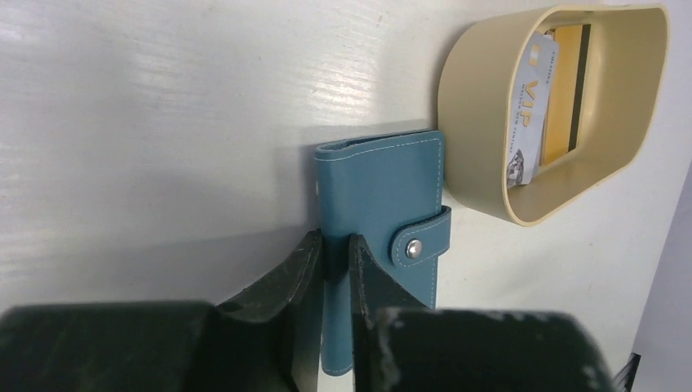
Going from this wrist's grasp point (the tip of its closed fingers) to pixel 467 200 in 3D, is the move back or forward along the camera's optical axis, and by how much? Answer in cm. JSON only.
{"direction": "forward", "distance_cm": 3.6}

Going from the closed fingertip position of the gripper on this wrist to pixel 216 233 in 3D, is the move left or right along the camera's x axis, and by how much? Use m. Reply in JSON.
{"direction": "left", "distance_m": 0.044}

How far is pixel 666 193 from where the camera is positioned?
0.509 m

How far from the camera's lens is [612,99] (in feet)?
0.856

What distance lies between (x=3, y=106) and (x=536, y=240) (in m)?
0.316

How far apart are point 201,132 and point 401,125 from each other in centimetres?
9.2

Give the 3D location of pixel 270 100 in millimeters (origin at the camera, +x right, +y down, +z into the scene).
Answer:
(-29, -36, 128)

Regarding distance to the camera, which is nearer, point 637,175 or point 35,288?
point 35,288

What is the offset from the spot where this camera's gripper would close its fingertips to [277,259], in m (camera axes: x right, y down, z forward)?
(-0.025, 0.008, -0.003)

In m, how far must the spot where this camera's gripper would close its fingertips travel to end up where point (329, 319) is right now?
0.036

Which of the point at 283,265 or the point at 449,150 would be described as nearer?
the point at 283,265

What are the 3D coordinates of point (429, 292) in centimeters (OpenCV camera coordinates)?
(4.3, 5.0, 19.1)

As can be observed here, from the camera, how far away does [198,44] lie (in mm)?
110

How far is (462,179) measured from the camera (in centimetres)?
17.6

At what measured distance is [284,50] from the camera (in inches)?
5.00

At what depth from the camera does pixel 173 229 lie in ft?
0.390

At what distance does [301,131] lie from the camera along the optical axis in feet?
0.456

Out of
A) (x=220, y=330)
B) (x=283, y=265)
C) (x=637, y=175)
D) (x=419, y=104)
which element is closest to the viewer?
(x=220, y=330)

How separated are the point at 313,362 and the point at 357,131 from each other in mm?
93

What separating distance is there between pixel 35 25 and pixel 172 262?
75mm

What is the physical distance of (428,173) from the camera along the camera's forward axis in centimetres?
16.9

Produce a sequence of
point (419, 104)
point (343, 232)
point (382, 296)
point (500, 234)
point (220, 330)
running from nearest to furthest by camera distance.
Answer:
point (220, 330) → point (382, 296) → point (343, 232) → point (419, 104) → point (500, 234)

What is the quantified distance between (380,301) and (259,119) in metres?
0.082

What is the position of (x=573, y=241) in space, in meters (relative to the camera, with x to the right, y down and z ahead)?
(0.213, 0.039, 0.337)

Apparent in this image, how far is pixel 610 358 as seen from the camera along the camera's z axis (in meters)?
0.548

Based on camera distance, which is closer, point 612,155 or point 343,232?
point 343,232

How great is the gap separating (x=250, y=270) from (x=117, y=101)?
74 millimetres
